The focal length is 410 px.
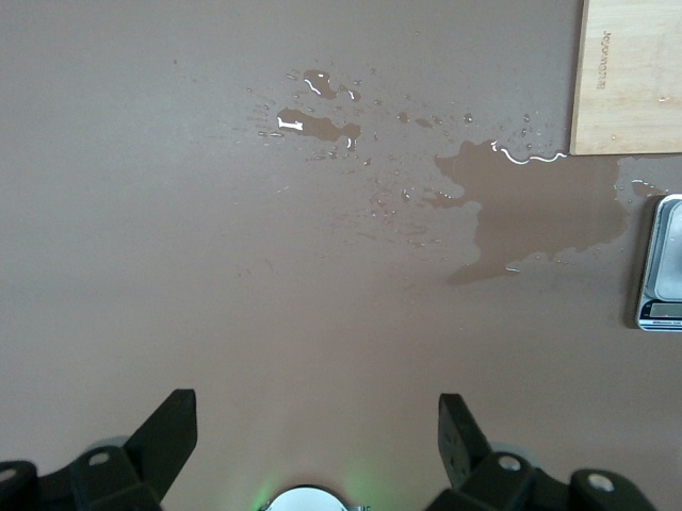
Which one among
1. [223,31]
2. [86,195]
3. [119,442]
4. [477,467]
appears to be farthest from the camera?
[119,442]

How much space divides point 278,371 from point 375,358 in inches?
6.23

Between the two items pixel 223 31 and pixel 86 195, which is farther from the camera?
pixel 86 195

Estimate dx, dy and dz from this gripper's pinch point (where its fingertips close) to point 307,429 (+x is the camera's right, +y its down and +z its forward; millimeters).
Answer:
(-52, 223, 529)

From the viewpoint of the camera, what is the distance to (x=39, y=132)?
0.588m

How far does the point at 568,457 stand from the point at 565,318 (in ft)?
0.828

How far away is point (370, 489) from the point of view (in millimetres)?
718

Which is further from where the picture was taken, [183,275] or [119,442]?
[119,442]

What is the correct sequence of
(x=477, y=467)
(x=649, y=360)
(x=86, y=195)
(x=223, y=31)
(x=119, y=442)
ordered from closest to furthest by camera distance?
(x=477, y=467) < (x=223, y=31) < (x=86, y=195) < (x=649, y=360) < (x=119, y=442)

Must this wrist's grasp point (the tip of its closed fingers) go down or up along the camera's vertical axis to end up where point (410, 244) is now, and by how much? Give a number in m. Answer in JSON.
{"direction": "up", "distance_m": 0.086}

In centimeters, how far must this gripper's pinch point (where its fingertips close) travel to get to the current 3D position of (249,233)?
48.2

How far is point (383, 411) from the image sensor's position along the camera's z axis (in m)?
0.682

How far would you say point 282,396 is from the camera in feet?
2.230

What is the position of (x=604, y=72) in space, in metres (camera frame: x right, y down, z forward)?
(0.344, -0.247, 0.540)

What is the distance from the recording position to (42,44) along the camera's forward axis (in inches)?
22.09

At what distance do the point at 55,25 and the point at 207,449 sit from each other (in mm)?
681

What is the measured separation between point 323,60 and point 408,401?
53.5cm

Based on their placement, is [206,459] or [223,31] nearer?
[223,31]

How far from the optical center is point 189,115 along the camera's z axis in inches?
22.81

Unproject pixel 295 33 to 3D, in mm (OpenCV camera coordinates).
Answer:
(-65, -305, 552)

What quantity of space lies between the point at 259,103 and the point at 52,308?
0.461 m

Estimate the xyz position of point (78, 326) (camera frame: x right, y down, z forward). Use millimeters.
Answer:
(-427, 107, 658)

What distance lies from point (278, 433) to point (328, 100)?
0.538m

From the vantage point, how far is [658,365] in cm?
65.1

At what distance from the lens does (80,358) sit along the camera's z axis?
2.204 ft

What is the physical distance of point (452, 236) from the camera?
2.005ft

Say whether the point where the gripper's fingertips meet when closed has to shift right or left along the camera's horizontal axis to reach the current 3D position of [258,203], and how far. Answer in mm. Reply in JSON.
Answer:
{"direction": "left", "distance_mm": 116}
